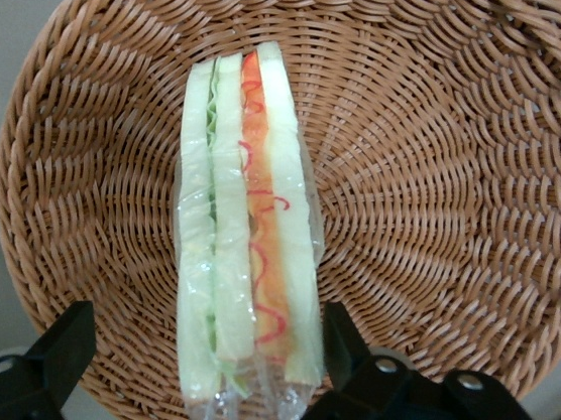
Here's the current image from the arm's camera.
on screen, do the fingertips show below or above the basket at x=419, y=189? below
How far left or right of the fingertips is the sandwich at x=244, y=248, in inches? right 0.5
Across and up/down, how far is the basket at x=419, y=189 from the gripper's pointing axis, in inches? right 4.4 and up 1.5
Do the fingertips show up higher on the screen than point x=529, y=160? no
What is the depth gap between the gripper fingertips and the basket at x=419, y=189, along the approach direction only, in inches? 2.4
